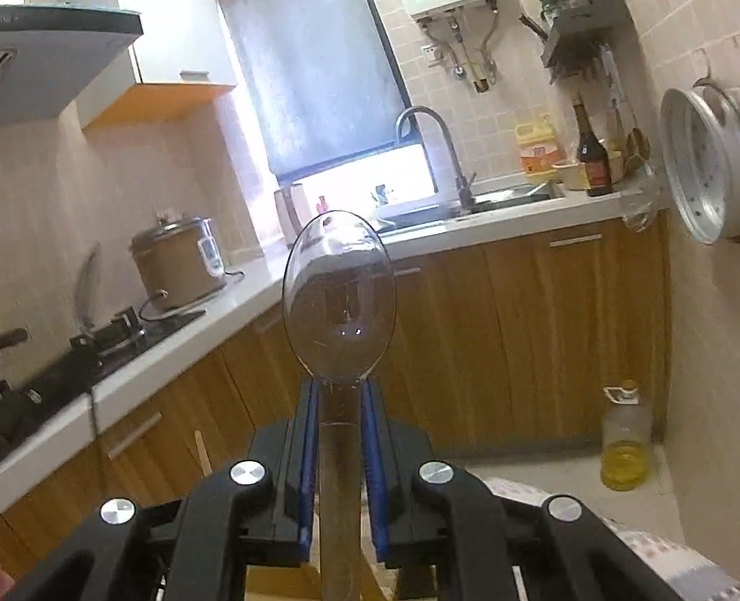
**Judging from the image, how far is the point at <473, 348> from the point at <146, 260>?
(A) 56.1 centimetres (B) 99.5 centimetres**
B

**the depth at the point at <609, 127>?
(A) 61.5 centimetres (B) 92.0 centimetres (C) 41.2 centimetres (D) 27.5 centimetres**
B

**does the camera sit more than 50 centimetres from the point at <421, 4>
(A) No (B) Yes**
B

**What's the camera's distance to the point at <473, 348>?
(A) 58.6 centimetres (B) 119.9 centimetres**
B

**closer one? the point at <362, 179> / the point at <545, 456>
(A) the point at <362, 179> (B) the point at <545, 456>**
B

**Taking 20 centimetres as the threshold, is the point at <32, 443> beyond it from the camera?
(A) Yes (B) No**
A

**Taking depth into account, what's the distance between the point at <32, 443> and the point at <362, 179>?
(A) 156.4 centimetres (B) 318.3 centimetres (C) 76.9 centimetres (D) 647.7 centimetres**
A

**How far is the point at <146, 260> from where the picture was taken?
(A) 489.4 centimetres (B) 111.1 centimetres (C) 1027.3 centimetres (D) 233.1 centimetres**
B

